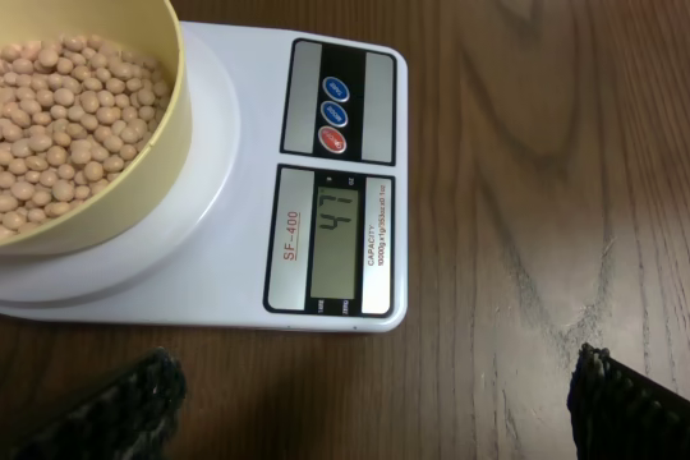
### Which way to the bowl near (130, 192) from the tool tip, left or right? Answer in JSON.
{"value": "left"}

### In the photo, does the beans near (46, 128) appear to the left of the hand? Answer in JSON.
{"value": true}

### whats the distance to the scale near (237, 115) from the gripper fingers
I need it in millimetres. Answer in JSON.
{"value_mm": 139}

